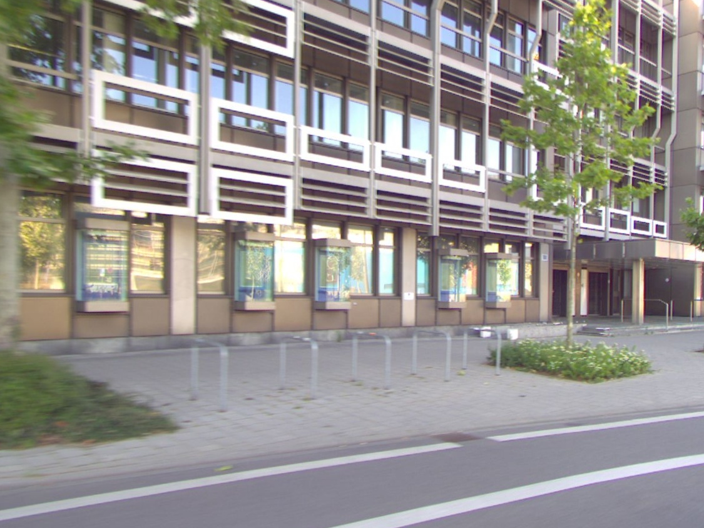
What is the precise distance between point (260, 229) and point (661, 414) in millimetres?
10829

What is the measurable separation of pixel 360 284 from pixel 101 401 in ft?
38.5

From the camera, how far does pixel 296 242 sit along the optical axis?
1725 centimetres

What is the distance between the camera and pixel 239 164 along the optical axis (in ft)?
48.0

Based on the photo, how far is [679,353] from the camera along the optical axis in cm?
1618

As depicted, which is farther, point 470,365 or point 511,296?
point 511,296

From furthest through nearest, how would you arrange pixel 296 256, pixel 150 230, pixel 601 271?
pixel 601 271
pixel 296 256
pixel 150 230

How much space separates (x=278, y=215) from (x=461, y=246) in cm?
742

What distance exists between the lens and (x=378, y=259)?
61.5 ft

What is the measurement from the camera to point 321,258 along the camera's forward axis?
686 inches

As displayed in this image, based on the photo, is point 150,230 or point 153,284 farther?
point 150,230

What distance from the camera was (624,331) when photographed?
22.5m

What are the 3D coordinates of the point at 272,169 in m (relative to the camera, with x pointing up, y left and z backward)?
(2.20, 1.92, -15.17)

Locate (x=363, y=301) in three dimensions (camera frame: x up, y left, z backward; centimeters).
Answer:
(-108, -35, -1825)

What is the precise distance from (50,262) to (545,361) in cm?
1061

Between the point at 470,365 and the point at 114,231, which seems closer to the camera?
the point at 470,365

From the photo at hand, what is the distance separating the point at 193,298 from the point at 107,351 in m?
2.25

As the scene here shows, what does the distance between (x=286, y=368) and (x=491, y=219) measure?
1103 centimetres

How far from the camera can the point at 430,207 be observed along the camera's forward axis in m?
18.7

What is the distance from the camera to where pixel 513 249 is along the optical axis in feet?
83.6

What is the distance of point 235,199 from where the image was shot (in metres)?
14.5

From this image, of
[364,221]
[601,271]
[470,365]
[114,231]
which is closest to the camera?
[470,365]

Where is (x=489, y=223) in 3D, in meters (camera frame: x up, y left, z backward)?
(1.37, -4.89, -22.06)
